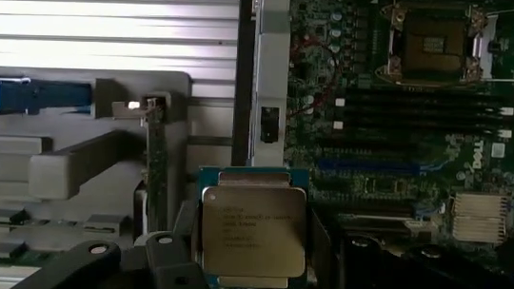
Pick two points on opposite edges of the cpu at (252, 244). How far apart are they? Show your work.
True span ≈ 4.5 cm
Endpoints: (252, 167), (252, 288)
Span in the image = 288 - 167 = 121 px
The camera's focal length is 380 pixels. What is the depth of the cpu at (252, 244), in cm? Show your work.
Depth = focal length * true span / span in the image = 380 * 4.5 / 121 = 14.1 cm
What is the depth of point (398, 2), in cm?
34.6
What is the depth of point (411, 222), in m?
0.355
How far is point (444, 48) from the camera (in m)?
0.344
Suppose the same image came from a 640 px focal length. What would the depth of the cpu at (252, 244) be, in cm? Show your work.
Depth = focal length * true span / span in the image = 640 * 4.5 / 121 = 23.8 cm
